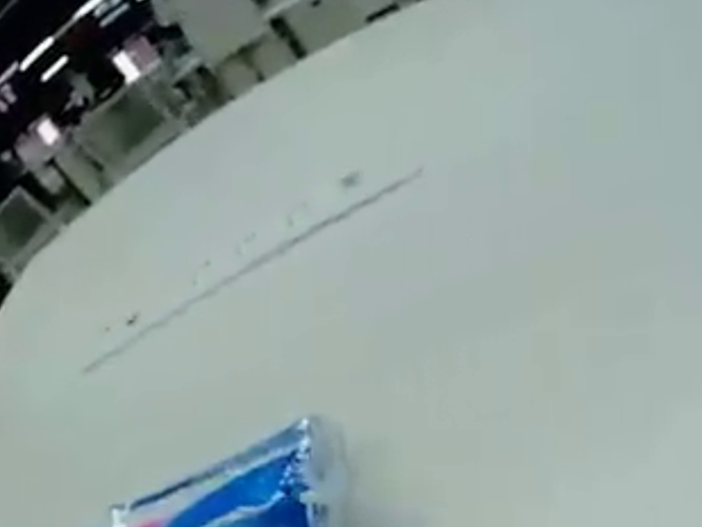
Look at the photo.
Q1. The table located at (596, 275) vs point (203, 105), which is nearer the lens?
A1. The table located at (596, 275).

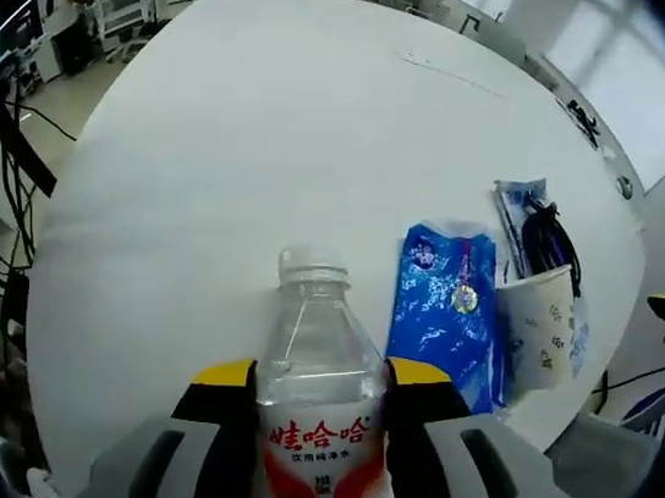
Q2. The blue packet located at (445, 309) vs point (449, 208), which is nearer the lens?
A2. The blue packet located at (445, 309).

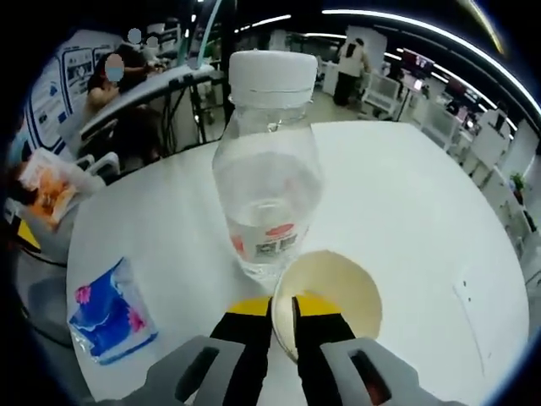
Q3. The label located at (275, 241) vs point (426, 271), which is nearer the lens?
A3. The label located at (275, 241).

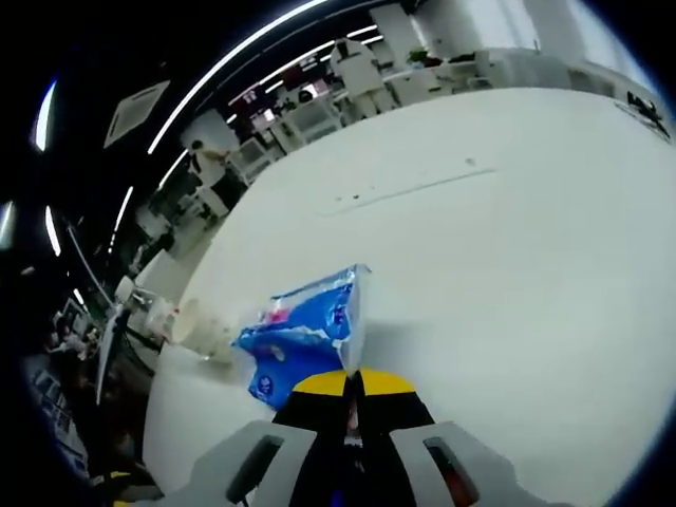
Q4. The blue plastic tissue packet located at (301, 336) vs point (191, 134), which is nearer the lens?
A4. The blue plastic tissue packet located at (301, 336).

